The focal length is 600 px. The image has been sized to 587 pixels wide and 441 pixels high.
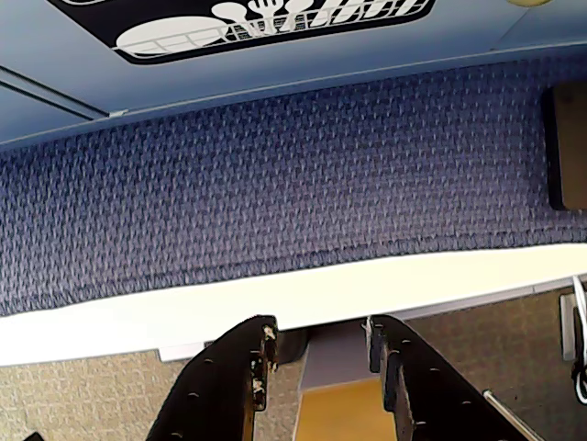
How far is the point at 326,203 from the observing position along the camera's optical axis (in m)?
0.278

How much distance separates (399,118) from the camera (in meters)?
0.274

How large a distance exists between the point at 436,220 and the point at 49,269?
0.187 meters

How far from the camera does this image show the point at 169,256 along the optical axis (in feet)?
0.929

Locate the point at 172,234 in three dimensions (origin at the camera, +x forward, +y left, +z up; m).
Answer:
(0.282, 0.067, -0.008)

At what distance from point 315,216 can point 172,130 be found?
0.254 feet

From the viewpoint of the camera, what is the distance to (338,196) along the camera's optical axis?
27.8 cm

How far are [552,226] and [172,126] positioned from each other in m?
0.184

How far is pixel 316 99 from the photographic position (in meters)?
0.274

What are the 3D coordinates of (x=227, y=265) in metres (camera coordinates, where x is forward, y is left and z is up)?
(0.283, 0.041, -0.022)

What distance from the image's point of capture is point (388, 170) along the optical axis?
0.276 metres

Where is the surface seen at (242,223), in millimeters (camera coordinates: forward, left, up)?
(280, 33, -3)

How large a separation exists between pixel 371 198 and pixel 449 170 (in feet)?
0.125

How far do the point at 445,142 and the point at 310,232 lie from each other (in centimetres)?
7.5

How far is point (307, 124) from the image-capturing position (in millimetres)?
275

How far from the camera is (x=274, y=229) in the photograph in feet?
0.919

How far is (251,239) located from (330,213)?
3.9 centimetres

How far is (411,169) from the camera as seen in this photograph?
0.905ft
